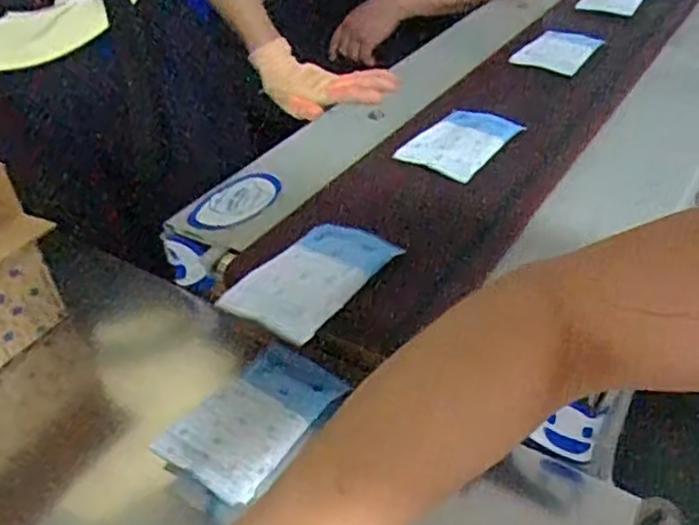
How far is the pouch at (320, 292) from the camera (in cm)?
56.7
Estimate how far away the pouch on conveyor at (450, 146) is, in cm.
75.4
